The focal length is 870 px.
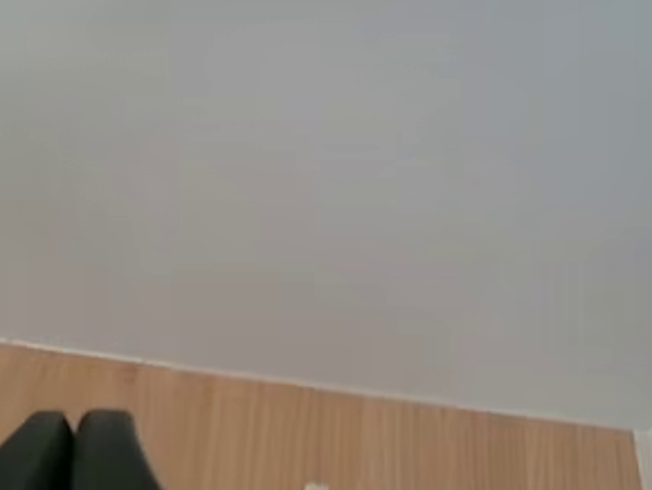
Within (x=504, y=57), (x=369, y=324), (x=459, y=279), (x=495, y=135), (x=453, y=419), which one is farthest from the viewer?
(x=453, y=419)

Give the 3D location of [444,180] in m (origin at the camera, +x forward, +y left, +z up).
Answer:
(0.373, -0.047, 0.027)

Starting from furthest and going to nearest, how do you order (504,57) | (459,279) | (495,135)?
(459,279) > (495,135) > (504,57)

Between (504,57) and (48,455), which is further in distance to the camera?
(504,57)

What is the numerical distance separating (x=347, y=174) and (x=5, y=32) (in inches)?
6.04

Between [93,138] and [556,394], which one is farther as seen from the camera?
[556,394]

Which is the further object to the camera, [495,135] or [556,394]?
[556,394]

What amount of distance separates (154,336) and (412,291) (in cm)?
14.6

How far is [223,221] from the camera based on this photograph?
15.93 inches

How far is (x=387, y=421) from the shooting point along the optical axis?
48.2 cm

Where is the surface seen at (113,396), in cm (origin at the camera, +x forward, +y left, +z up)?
(47.8, 11.9, -8.5)

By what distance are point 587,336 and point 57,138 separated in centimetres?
26.4

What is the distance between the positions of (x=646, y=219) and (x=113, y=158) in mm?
225

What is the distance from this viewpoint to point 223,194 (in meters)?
0.391

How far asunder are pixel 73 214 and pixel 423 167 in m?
0.168

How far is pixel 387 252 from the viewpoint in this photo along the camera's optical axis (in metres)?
0.409

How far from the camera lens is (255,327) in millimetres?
461

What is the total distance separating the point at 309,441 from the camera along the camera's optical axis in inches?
18.49

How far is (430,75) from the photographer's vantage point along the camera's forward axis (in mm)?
335

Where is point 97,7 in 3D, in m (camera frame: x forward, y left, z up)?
(0.322, 0.087, 0.091)

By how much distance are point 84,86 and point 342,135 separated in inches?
4.29

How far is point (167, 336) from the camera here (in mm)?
475

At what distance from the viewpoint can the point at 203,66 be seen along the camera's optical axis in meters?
0.339
